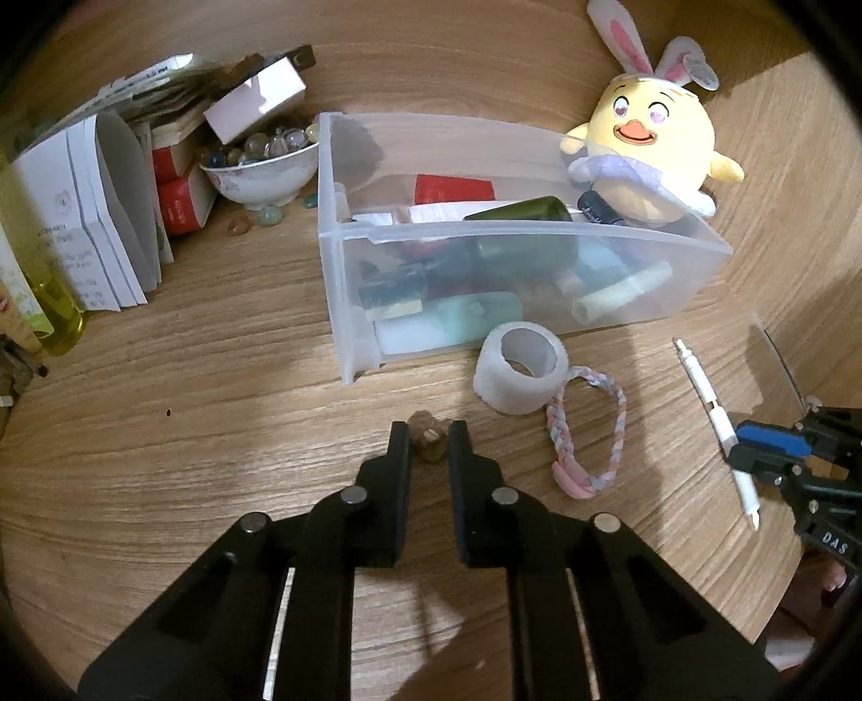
Q1. For my lab report, what is the width of the white tape roll at pixel [528, 344] (cm)? Just the number.
A1. 3.8

Q2. What depth does the camera see the white tape roll at pixel [528, 344] at (cm)? Just the number.
A2. 15.0

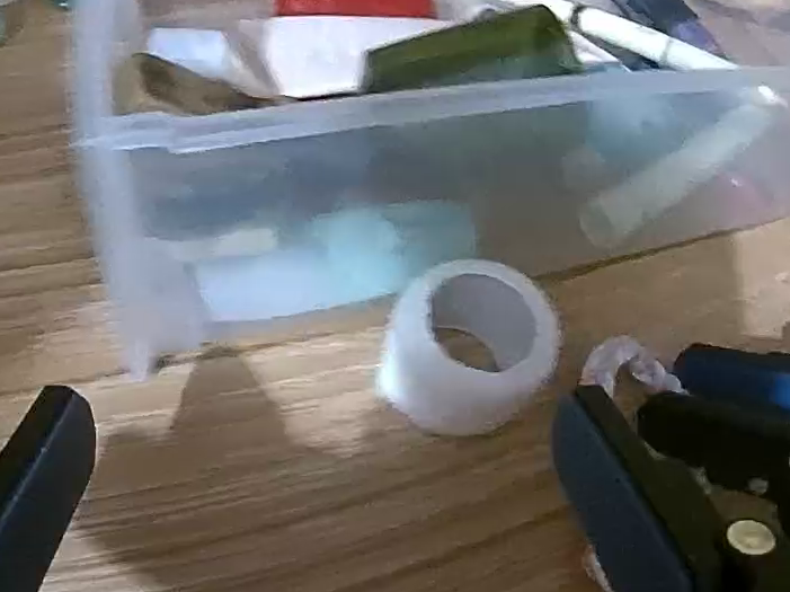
Q3. What depth does the camera see the white tape roll at (cm)? Just the number.
A3. 16.3

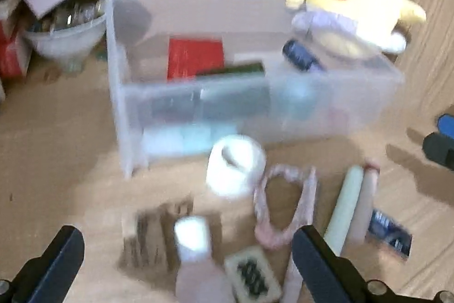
Q4. What depth does the camera see the white tape roll at (cm)? Just the number.
A4. 20.0

